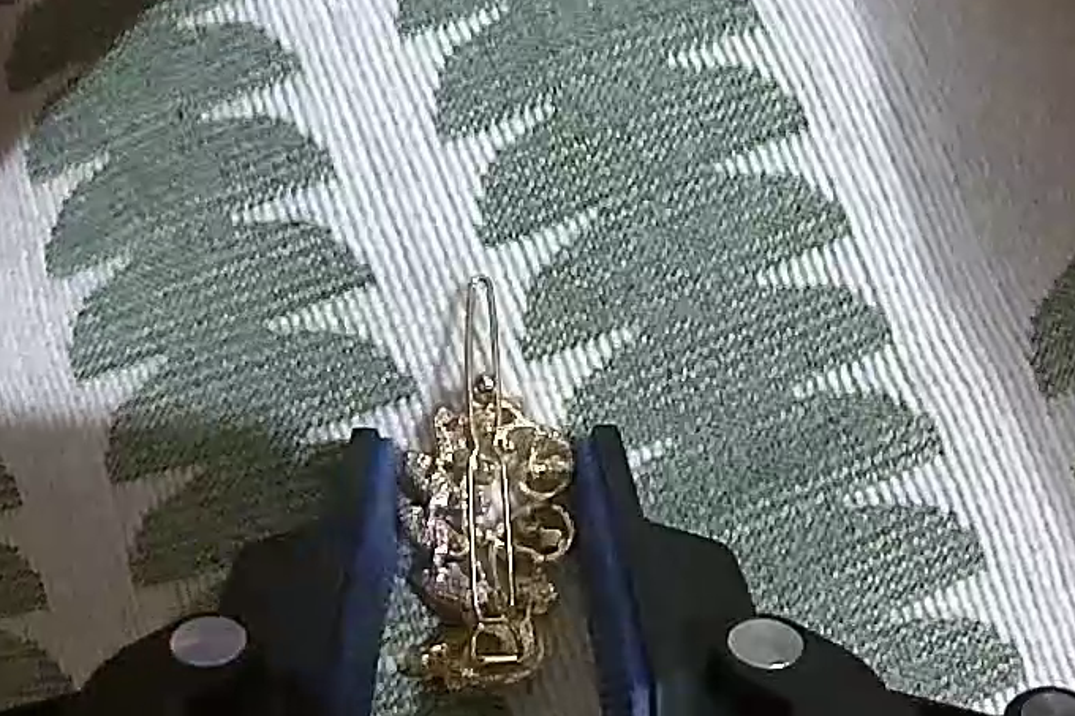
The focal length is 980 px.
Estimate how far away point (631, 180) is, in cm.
13.2
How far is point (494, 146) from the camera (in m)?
0.14
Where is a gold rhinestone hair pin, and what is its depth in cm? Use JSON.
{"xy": [484, 517], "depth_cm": 11.8}
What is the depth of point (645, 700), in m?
0.07
